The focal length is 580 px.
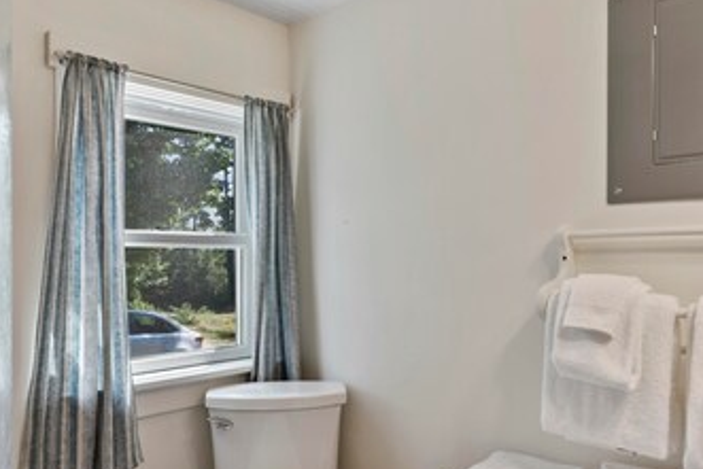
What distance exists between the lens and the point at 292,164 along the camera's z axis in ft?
7.22

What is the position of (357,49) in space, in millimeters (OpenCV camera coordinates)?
(18, -620, 2009)

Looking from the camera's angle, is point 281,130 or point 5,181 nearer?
point 5,181

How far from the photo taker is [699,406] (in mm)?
1108

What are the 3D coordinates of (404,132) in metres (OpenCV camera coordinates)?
(0.16, -0.31, 1.85)

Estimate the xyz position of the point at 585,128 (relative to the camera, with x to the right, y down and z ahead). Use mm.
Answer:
(580, -259, 1480)

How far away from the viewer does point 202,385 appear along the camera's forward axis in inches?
74.7

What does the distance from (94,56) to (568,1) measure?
4.31ft

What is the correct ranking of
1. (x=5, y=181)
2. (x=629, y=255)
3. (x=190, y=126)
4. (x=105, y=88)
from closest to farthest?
(x=5, y=181) → (x=629, y=255) → (x=105, y=88) → (x=190, y=126)

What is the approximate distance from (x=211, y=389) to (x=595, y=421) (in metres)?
1.22

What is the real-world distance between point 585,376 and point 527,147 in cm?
63

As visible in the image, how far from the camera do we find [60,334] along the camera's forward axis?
5.09ft

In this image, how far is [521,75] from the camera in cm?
160

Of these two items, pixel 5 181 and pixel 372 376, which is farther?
pixel 372 376

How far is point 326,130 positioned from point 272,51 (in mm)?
388

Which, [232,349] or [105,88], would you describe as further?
[232,349]

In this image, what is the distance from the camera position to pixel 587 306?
1.27 meters

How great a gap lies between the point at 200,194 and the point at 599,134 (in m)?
1.31

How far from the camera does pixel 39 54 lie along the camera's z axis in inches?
63.6

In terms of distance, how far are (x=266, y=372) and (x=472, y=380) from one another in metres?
0.74

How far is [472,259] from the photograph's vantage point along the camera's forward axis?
1661mm

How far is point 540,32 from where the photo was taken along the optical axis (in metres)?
1.57

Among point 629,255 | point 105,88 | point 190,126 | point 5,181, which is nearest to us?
point 5,181
